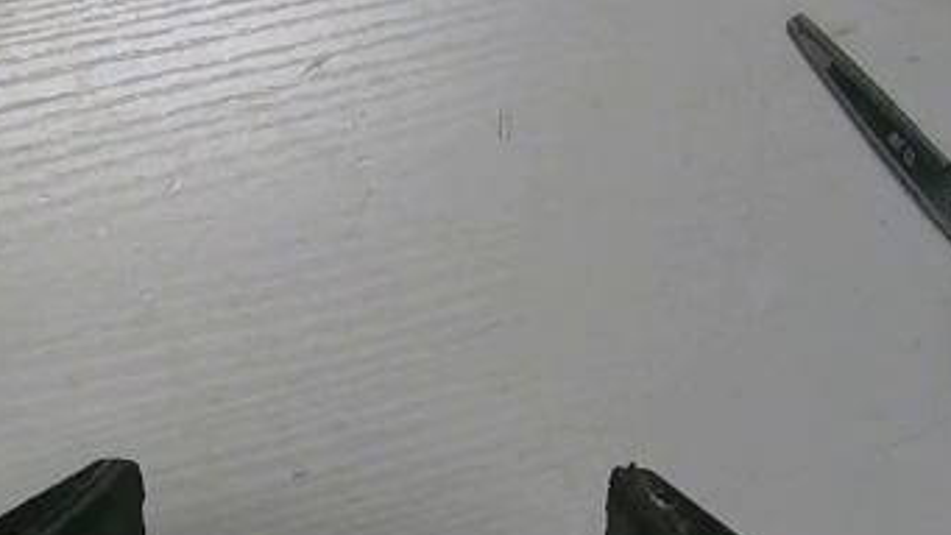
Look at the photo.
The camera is 26.1 cm above the table.
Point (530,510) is 0.0 cm above the table.
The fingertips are 11.7 cm off the table.
